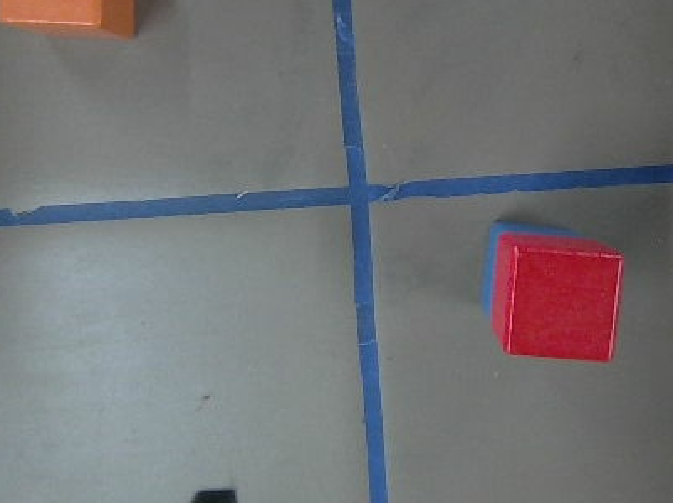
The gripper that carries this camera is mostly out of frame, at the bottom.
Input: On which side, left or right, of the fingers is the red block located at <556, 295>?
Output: Right.
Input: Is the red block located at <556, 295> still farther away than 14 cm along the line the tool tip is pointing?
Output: Yes.
